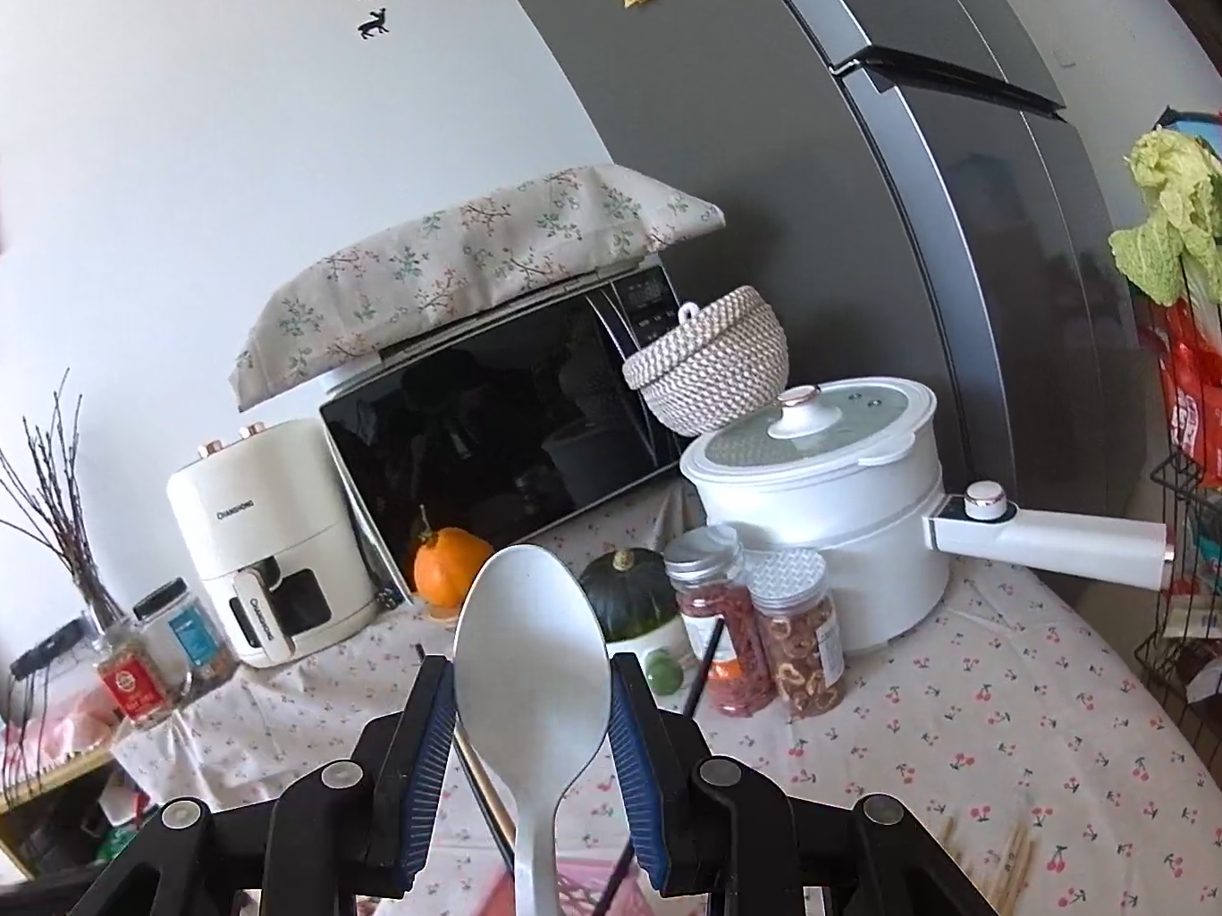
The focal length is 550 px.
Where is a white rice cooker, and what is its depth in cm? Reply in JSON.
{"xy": [834, 468], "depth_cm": 32.8}
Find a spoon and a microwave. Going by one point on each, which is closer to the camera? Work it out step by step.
Spoon: pixel (531, 658), depth ~ 12.7 cm
Microwave: pixel (496, 424), depth ~ 61.3 cm
Depths: 12.7 < 61.3
Closer: spoon
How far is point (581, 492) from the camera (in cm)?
66.0
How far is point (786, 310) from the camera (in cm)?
67.8
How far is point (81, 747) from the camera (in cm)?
61.9
